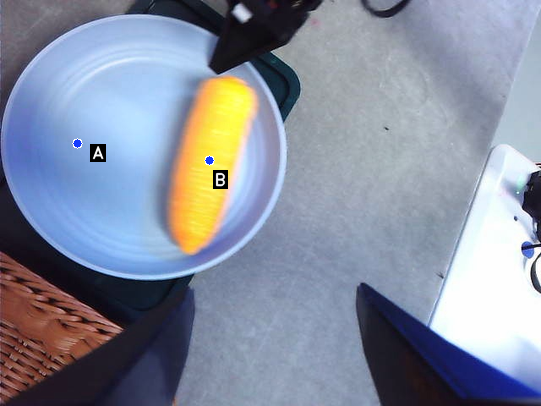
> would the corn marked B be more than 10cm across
No
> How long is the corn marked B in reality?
14.5cm
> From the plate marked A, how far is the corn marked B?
10.9cm
